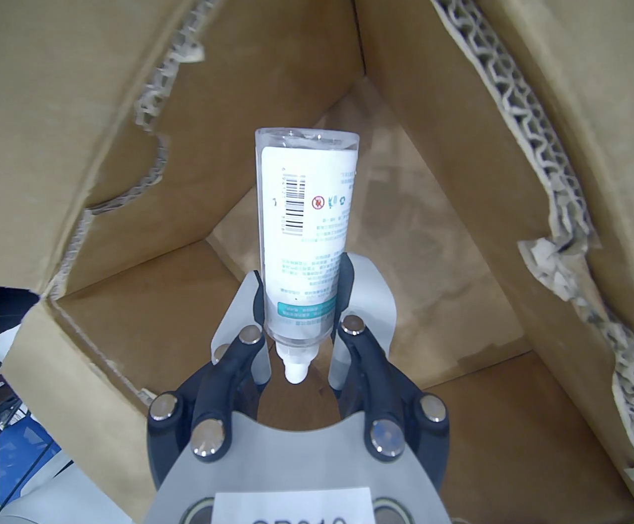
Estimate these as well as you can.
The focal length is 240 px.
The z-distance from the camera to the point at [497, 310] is 0.220 metres.
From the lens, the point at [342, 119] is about 0.195 metres away.
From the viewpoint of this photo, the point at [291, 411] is 0.248 metres away.
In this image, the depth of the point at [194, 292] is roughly 0.232 metres.
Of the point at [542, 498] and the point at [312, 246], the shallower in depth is the point at [312, 246].
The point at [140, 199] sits 0.125 metres from the camera.
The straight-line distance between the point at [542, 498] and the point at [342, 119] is 0.310 metres.
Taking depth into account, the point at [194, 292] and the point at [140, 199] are 0.127 metres apart.
